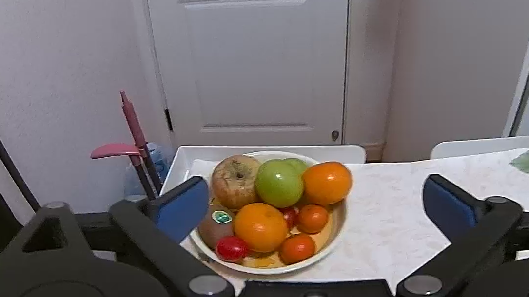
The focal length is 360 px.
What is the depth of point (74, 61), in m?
0.86
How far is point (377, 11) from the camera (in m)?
1.29
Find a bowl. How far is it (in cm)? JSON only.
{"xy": [327, 238], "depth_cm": 40.5}
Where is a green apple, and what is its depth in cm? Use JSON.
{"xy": [278, 181], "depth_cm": 38.7}
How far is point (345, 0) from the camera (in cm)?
126.5
